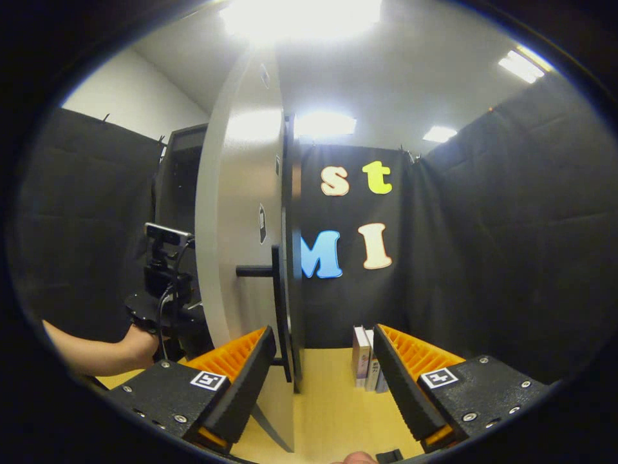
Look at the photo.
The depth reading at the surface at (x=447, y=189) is thirty-seven inches.
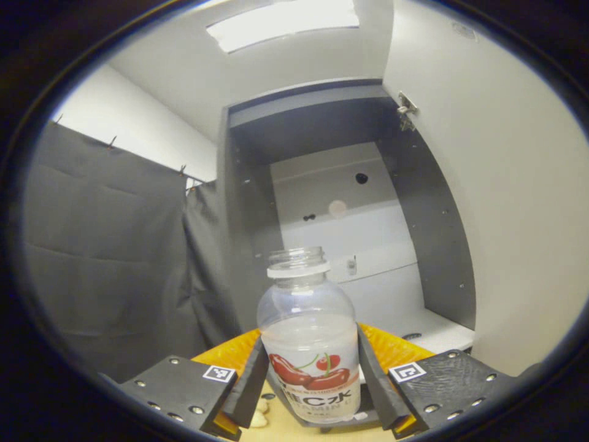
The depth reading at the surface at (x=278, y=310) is four inches.
